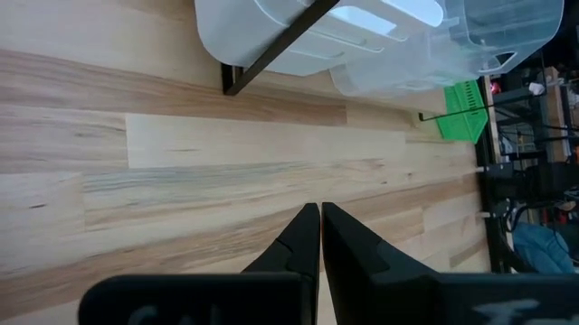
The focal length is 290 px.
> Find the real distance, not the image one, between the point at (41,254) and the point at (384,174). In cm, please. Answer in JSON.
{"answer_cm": 40.1}
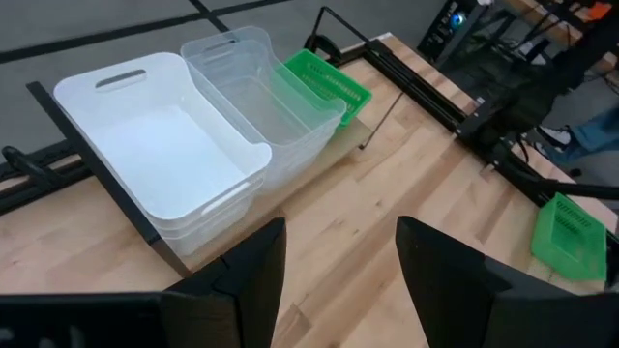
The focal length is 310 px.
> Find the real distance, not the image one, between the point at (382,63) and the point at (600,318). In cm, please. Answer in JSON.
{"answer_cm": 84.2}
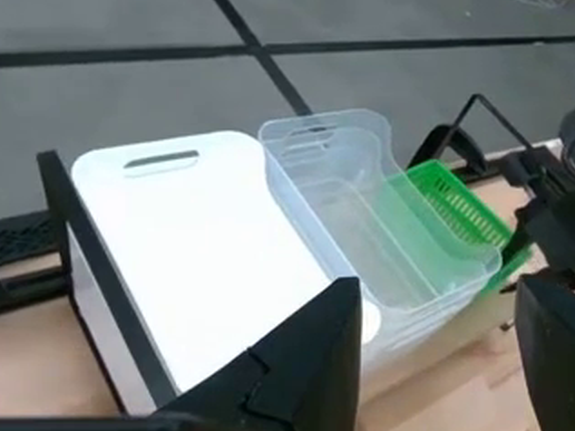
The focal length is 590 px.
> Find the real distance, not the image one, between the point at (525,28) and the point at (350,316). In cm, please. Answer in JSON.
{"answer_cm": 408.3}
